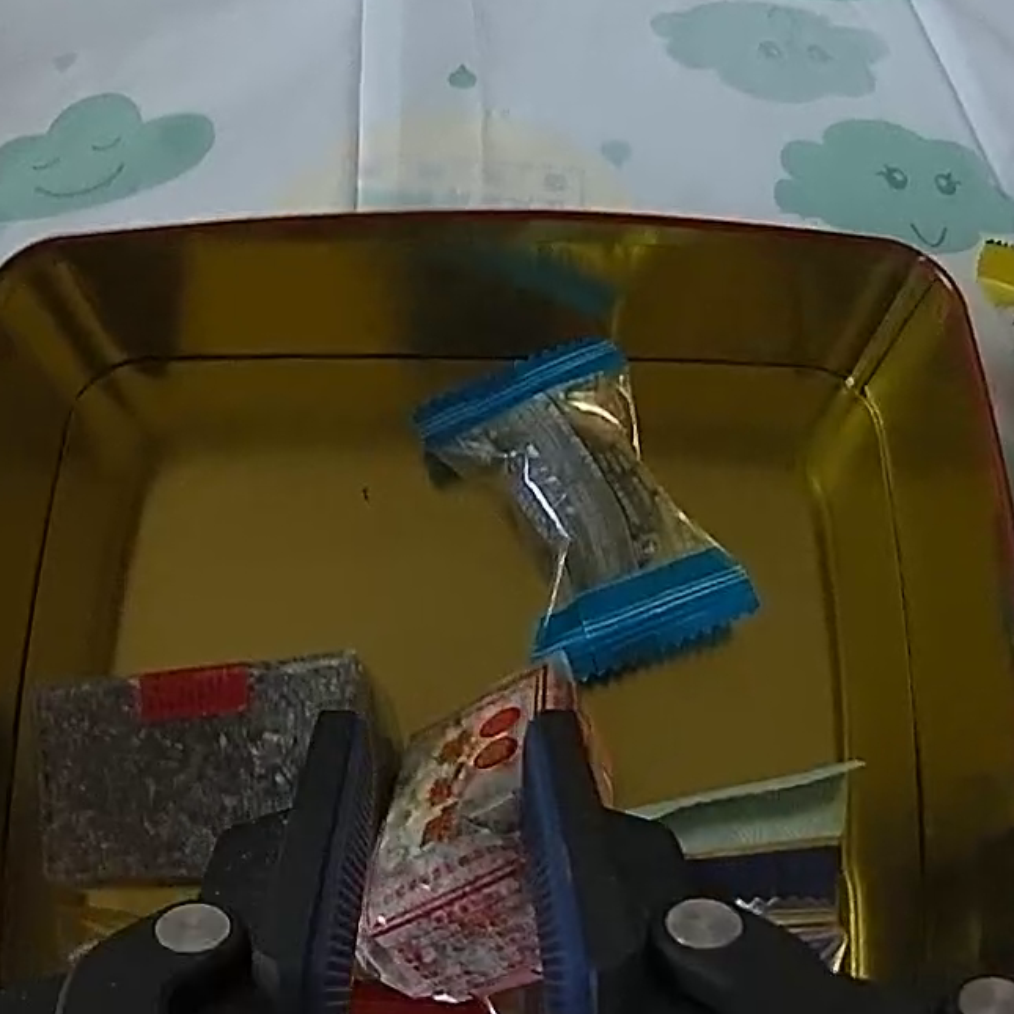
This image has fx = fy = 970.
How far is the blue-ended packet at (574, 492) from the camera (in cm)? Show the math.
Actual size: about 6.2 cm
Endpoints: (507, 365), (664, 661)
Size in pixels = sqrt((664 - 507)^2 + (661 - 365)^2) = 335 px
Depth = focal length * actual size / size in pixels = 970 * 6.2 / 335 = 18.0 cm
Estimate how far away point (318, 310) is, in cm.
17.7
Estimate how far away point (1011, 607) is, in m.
0.13
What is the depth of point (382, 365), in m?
0.20
